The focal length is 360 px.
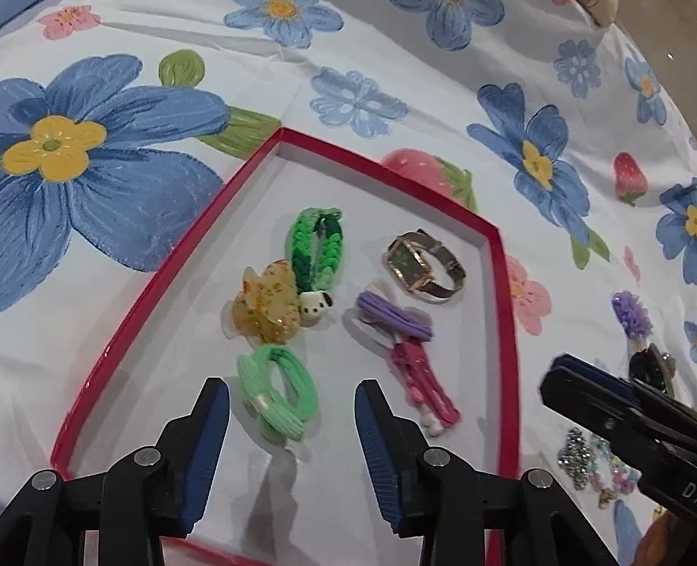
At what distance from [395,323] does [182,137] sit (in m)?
0.199

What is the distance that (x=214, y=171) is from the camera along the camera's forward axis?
0.230m

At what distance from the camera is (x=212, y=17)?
31.5cm

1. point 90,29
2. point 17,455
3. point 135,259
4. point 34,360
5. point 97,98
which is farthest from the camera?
point 90,29

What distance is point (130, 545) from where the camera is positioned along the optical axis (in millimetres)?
43

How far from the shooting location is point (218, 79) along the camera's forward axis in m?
0.291

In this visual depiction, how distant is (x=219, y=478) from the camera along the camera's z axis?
131mm

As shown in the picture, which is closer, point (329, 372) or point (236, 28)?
point (329, 372)

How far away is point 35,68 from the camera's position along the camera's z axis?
0.201 metres

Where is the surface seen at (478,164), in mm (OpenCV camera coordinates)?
(156, -137, 389)

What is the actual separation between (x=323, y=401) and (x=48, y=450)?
13.5cm

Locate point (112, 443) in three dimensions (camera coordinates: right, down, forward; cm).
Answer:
(-9.8, 6.9, 11.8)

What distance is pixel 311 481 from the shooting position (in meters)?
0.148

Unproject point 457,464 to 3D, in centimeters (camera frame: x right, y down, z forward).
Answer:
(2.8, 4.2, 7.6)

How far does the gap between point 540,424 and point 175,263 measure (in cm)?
26.5

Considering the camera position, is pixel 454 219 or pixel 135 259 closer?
pixel 135 259

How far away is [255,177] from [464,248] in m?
0.184

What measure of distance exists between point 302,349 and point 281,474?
6.8 cm

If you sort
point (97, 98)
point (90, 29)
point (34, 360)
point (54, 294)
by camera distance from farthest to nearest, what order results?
point (90, 29) > point (97, 98) > point (54, 294) > point (34, 360)

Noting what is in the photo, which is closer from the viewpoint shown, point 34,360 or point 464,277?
point 34,360

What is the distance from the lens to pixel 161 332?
157mm

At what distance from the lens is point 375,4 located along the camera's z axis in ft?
1.202

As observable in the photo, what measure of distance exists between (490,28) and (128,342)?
0.563 m
